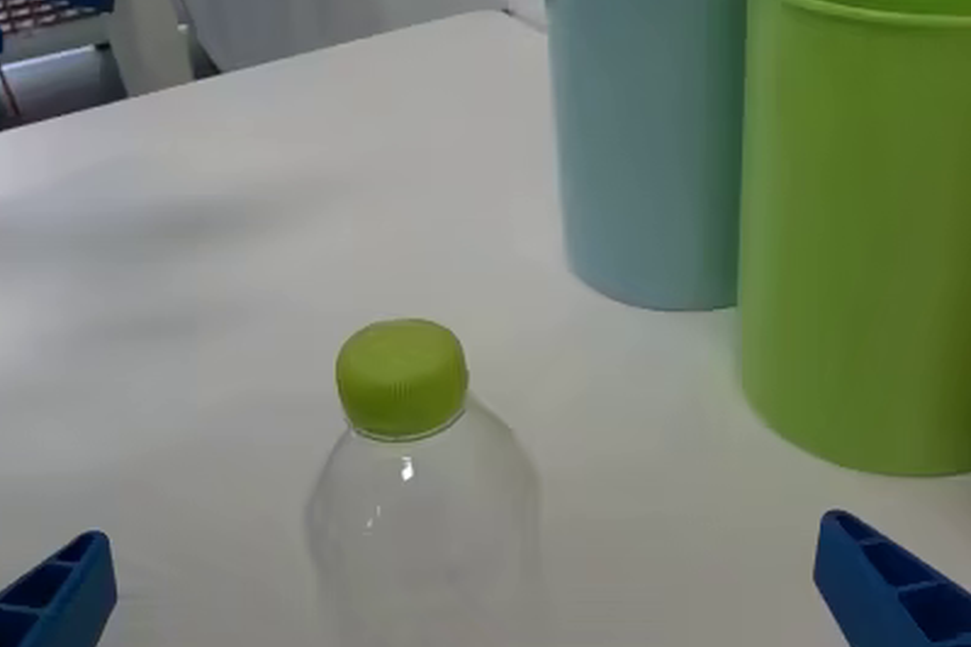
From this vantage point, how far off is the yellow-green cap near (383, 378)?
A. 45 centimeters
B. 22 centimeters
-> B
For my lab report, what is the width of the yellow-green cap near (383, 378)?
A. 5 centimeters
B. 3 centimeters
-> B
